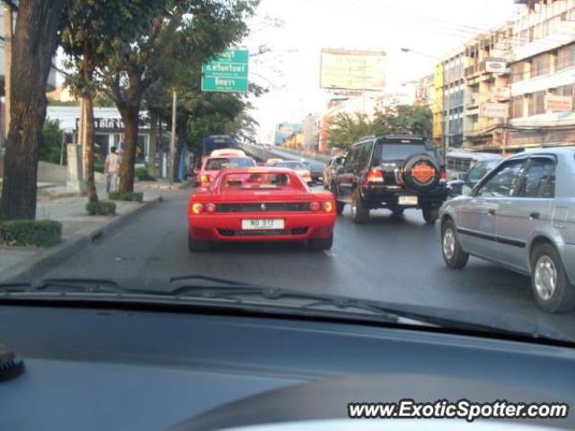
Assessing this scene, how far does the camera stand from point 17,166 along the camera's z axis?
1013 cm

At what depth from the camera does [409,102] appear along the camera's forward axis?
77.6 m

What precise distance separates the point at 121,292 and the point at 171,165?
32.6 meters

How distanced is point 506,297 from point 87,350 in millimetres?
6109

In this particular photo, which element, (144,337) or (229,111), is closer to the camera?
(144,337)

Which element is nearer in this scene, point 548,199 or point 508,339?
point 508,339

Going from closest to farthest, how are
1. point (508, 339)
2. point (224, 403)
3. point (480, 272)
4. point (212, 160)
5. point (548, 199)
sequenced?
point (224, 403)
point (508, 339)
point (548, 199)
point (480, 272)
point (212, 160)

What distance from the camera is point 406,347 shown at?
207cm

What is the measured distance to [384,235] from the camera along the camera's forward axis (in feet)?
43.8

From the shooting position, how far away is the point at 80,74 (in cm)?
1565

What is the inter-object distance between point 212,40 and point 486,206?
1186cm

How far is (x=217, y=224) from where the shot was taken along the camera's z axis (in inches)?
390

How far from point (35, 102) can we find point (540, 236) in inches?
286

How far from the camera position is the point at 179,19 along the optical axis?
17266 millimetres

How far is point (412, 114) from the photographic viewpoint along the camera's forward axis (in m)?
57.2

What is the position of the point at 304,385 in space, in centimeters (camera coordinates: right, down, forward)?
(5, 47, 189)

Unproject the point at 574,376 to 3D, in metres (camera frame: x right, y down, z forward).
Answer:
(0.86, 0.48, 2.05)

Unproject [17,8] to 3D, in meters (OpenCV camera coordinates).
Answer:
(-4.14, -3.18, 10.52)

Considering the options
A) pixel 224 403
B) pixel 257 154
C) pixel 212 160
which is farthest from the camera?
pixel 257 154

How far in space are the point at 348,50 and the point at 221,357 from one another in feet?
183

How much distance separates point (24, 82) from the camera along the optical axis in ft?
32.5

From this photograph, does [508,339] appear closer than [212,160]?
Yes

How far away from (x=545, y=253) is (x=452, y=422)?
5.16 meters
